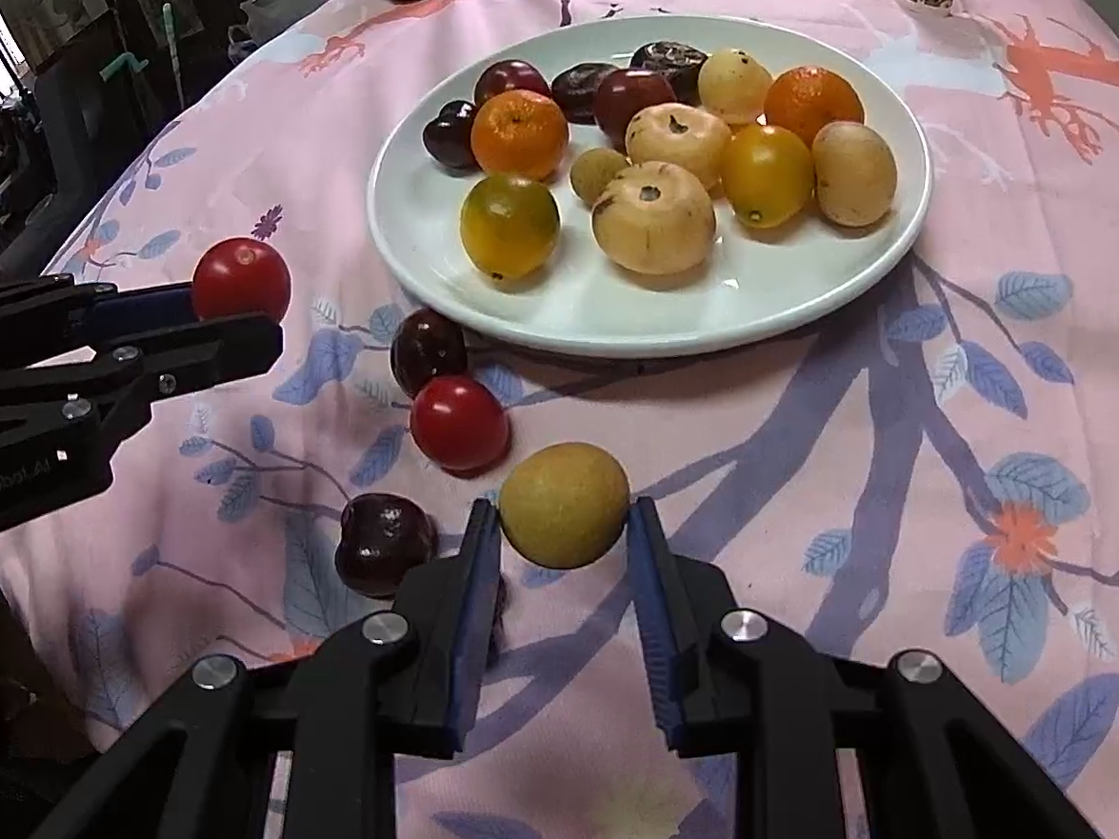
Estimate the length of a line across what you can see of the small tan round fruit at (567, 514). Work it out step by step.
Real size ≈ 2.6 cm
Edge pixels: (553, 445), (578, 567)
Size in the image = √((578 − 553)² + (567 − 445)²) = 125 px
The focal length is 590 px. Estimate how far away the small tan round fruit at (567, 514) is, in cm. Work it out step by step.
Distance = focal length × real size ÷ size in the image = 590 × 2.6 ÷ 125 = 12.3 cm
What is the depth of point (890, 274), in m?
0.207
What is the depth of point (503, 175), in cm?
21.7
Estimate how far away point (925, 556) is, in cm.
14.4
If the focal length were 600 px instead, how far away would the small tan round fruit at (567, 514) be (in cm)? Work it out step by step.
Distance = focal length × real size ÷ size in the image = 600 × 2.6 ÷ 125 = 12.5 cm
